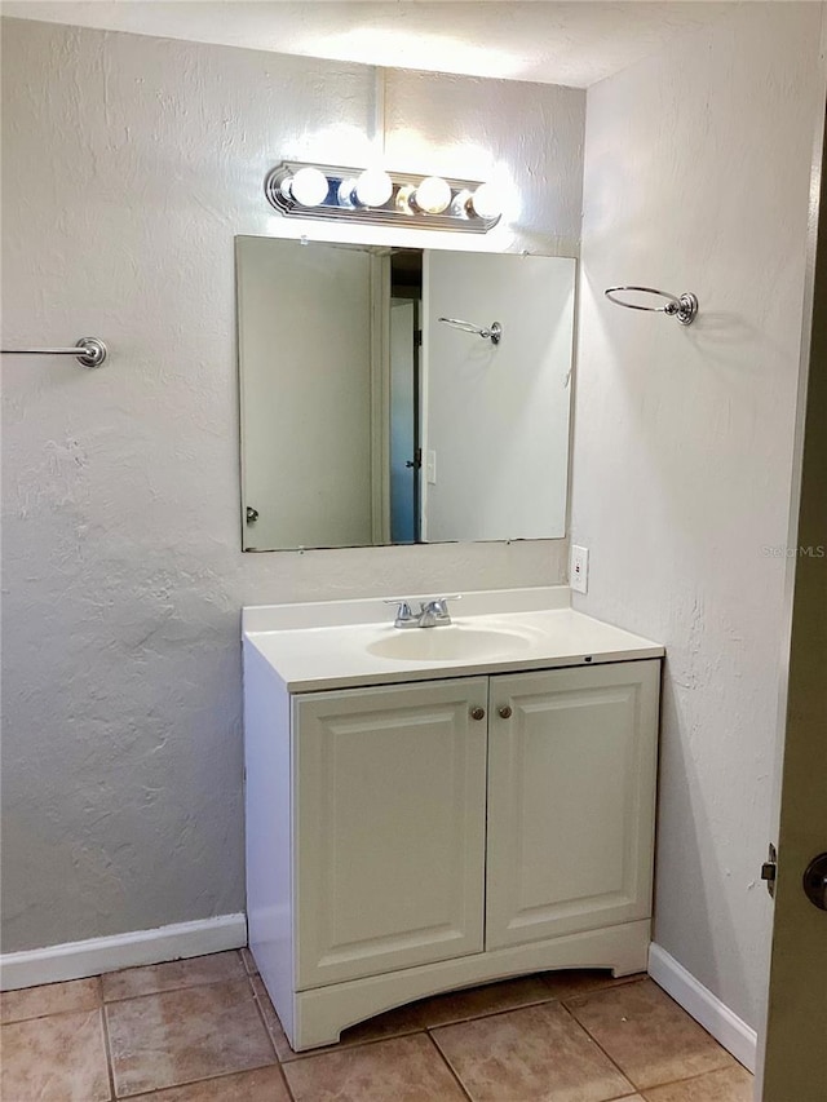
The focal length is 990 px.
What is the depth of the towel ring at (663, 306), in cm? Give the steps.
Endpoints: (605, 290), (697, 317)
Physical size ≈ 21.0 cm
Apparent size = √((697 - 605)² + (317 - 290)²) = 96 px
Depth = focal length · physical size / apparent size = 990 · 21.0 / 96 = 216.6 cm
